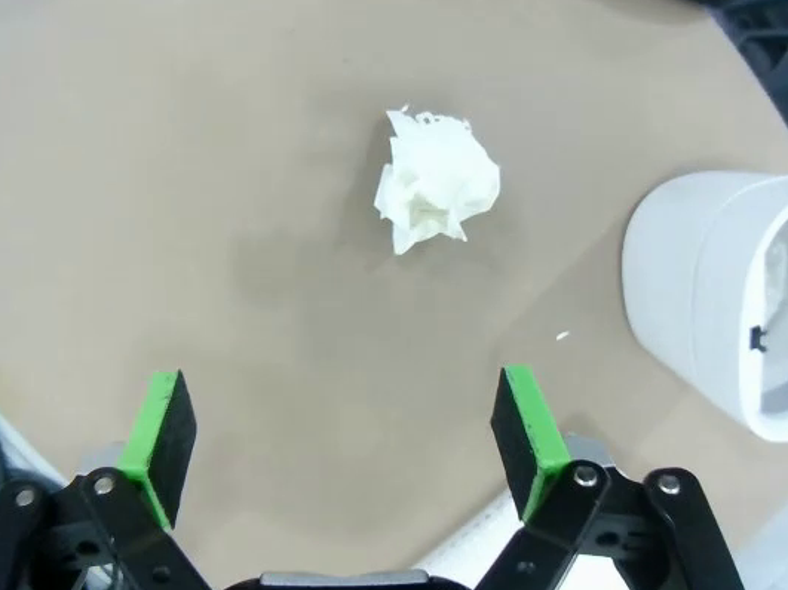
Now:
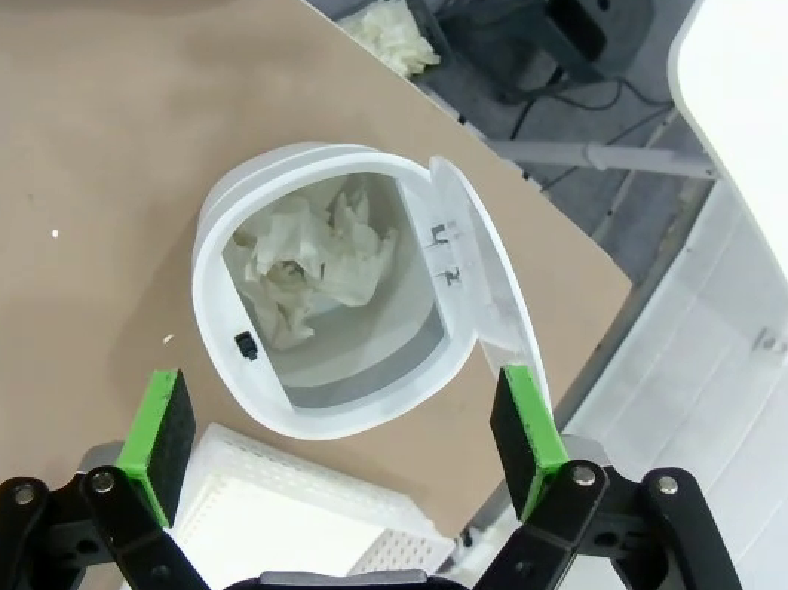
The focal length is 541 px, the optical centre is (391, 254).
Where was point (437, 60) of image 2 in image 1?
hidden
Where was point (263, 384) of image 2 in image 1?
[754, 379]
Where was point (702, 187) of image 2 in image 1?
out of view
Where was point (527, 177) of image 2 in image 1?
hidden
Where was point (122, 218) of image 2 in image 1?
[557, 201]
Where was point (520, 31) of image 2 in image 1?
hidden
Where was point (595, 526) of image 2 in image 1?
on the gripper
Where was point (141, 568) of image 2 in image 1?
on the gripper
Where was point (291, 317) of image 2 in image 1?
hidden
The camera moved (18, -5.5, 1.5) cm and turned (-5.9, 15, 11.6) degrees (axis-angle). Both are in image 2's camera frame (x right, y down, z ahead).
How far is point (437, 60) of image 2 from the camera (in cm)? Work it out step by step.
In image 1: hidden, so can't triangulate
Depth ≈ 121.8 cm
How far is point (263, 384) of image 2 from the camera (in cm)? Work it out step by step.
In image 1: (754, 379)
Lens distortion: too large to triangulate
Depth ≈ 24.3 cm
